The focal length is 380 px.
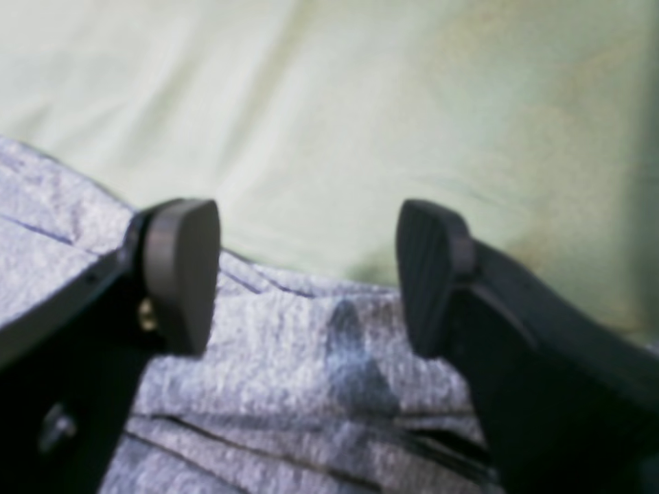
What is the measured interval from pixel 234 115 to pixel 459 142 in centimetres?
13.3

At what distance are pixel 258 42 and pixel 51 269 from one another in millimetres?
188

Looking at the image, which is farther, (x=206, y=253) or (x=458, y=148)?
(x=458, y=148)

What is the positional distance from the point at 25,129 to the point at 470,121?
1.008 feet

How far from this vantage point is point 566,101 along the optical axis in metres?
0.19

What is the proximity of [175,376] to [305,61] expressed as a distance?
7.58 inches

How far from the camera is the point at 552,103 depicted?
19.1 cm

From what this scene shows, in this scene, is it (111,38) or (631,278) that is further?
(111,38)

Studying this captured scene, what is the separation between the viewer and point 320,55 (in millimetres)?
230

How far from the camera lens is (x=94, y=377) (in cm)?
6.6

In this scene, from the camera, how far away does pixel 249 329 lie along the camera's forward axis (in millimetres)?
172

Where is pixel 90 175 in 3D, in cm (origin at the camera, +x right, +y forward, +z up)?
(-15.9, 24.0, 4.7)

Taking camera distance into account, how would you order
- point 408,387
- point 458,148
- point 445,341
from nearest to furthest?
1. point 445,341
2. point 408,387
3. point 458,148

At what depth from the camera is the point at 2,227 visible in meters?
0.23

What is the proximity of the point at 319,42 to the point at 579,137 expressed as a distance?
0.15 metres

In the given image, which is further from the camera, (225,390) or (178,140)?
(178,140)

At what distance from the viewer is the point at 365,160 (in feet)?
0.67

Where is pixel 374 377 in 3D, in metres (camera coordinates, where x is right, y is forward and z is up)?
(0.018, 0.153, -0.053)

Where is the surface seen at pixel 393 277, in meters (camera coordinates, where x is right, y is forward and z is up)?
(0.030, 0.182, -0.015)

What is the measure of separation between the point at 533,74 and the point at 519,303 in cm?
17.6

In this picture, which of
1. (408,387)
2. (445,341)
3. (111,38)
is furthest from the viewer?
(111,38)

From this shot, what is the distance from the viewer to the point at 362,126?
210 mm

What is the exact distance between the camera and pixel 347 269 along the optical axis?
188 mm
